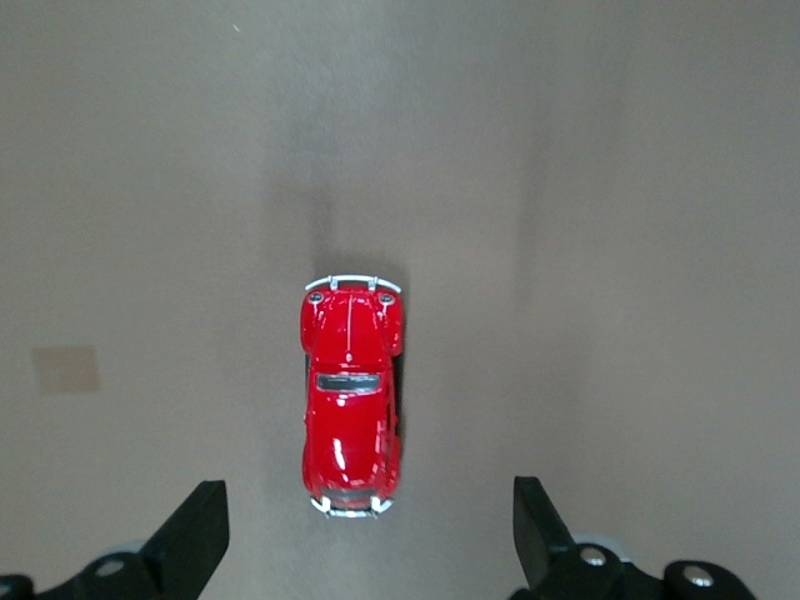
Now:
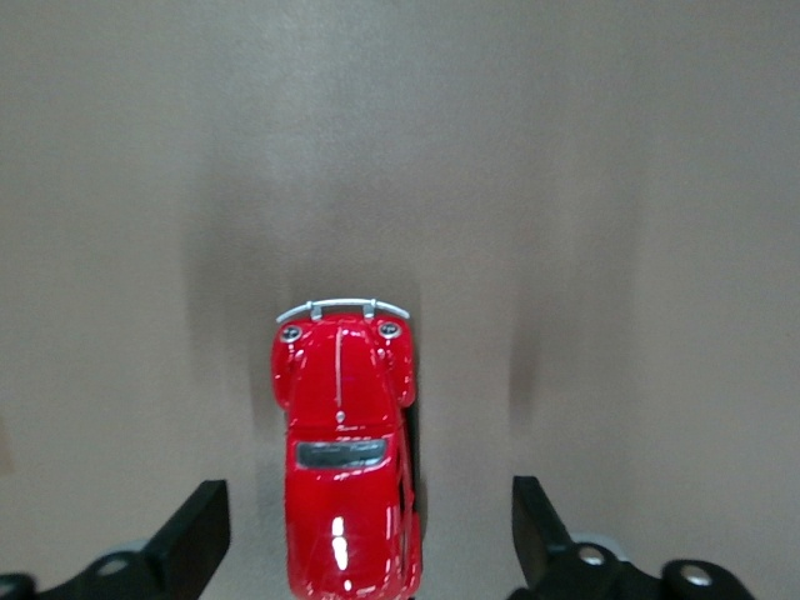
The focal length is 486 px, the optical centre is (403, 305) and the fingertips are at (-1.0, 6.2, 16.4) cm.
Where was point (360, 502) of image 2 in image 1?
[359, 417]
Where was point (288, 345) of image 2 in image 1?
[313, 306]
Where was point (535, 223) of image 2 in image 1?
[513, 221]
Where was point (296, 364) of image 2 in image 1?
[319, 320]
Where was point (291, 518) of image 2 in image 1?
[310, 426]
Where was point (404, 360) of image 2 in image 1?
[395, 322]
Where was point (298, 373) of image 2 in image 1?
[320, 326]
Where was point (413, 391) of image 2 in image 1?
[400, 346]
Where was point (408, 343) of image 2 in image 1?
[399, 310]
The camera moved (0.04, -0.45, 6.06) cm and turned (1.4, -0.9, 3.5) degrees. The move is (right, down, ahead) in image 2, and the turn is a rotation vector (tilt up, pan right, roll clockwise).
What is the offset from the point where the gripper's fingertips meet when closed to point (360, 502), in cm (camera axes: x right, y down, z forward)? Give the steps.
In image 1: (359, 417)
Lens distortion: small
Without the rotation = (359, 417) rotated by (-1.4, 0.9, -3.5) degrees = (374, 432)
Disparity in y = 432 − 502 = -70 px
Pixels from centre = 432 − 305 = 127 px
Depth = (focal length × move down − pixels from centre × move ahead) ÷ disparity = (486 × (-0.45) − 127 × 6.06) ÷ (-70) = (-218.7 − 769.62) ÷ (-70) = -988.32 ÷ (-70) = 14.1 cm
Right of the camera = (x − centre x) × depth ÷ focal length = (360 − 403) × 14.1 ÷ 486 = -1.2 cm
Down from the camera = (y − centre y) × depth ÷ focal length = (502 − 305) × 14.1 ÷ 486 = 5.7 cm
From the fingertips = (right, down, depth) − fingertips = (-1.2, 5.7, 14.1) − (-1.0, 6.2, 16.4) = (-0.2, -0.5, -2.3) cm
Between the fingers? yes
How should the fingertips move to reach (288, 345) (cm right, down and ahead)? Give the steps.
In image 1: (313, 306)
Lens distortion: small
Without the rotation = (313, 306) rotated by (-1.4, 0.9, -3.5) degrees = (321, 323)
Disparity in x = 321 − 288 = 33 px
Pixels from centre = 321 − 403 = -82 px
Depth = (focal length × move right − pixels from centre × move ahead) ÷ disparity = (486 × 0.04 − (-82) × 6.06) ÷ 33 = (19.44 − (-496.92)) ÷ 33 = 516.36 ÷ 33 = 15.6 cm
Right of the camera = (x − centre x) × depth ÷ focal length = (288 − 403) × 15.6 ÷ 486 = -3.7 cm
Down from the camera = (y − centre y) × depth ÷ focal length = (345 − 305) × 15.6 ÷ 486 = 1.3 cm
From the fingertips = (right, down, depth) − fingertips = (-3.7, 1.3, 15.6) − (-1.0, 6.2, 16.4) = (-2.7, -4.9, -0.8) cm
Between the fingers? no
